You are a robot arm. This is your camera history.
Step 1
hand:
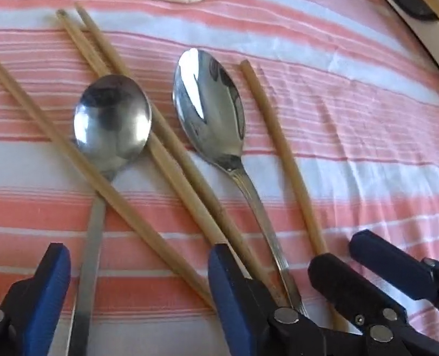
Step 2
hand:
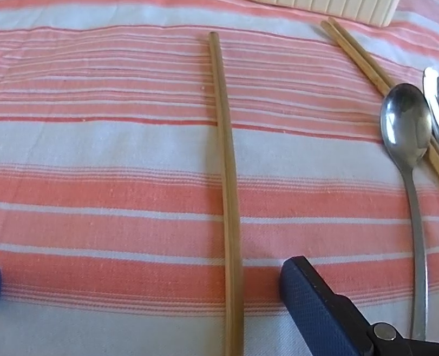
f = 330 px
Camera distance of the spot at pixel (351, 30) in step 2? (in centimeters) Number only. 23
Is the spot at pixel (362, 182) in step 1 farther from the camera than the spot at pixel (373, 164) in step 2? Yes
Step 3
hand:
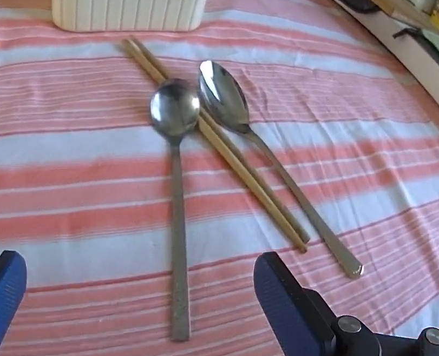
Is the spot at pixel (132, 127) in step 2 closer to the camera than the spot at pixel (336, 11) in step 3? Yes
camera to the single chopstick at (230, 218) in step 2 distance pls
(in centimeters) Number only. 12
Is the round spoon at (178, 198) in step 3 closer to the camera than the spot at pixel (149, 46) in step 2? No
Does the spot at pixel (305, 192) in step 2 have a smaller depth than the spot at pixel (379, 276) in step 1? Yes
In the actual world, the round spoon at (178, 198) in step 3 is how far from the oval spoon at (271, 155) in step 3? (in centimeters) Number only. 9
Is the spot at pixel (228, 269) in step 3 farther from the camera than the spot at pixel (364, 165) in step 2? Yes
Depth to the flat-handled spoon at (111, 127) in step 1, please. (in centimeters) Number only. 14
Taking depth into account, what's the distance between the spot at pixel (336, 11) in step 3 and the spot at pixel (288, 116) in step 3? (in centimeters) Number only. 41
